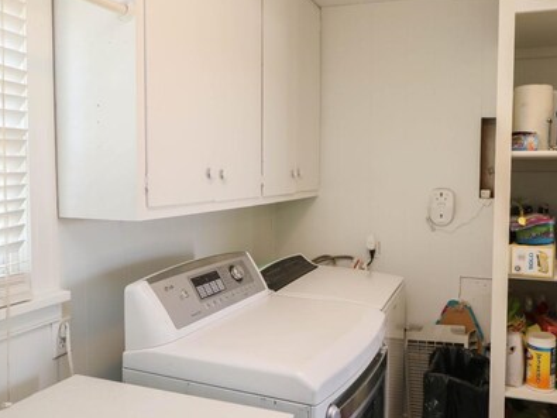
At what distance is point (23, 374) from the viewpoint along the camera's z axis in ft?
4.48

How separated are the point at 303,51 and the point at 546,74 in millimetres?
1192

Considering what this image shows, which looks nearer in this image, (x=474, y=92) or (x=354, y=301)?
(x=354, y=301)

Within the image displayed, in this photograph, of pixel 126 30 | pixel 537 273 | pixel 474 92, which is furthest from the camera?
pixel 474 92

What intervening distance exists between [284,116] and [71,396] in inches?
54.9

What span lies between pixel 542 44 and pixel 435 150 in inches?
27.4

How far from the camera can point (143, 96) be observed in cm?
130

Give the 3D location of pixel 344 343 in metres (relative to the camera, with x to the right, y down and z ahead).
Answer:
(0.20, 0.40, 1.34)

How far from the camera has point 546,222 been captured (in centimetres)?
160

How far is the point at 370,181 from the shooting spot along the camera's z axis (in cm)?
250

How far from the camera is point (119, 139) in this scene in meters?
1.32

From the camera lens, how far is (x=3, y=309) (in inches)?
50.7

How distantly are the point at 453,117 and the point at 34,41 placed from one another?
1.84 m

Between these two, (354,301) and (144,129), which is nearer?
(144,129)

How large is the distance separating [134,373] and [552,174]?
1949 millimetres

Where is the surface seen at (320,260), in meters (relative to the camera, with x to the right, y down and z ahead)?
(0.25, 0.29, 2.58)

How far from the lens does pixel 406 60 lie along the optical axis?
2.38 metres

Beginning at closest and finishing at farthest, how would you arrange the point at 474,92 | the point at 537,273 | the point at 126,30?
the point at 126,30 → the point at 537,273 → the point at 474,92

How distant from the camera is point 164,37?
136cm

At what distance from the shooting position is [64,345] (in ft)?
4.82

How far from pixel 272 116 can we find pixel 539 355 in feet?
4.76

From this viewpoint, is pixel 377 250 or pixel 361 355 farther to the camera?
pixel 377 250

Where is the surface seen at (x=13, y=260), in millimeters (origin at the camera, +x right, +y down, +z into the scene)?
(-709, 139, 1343)
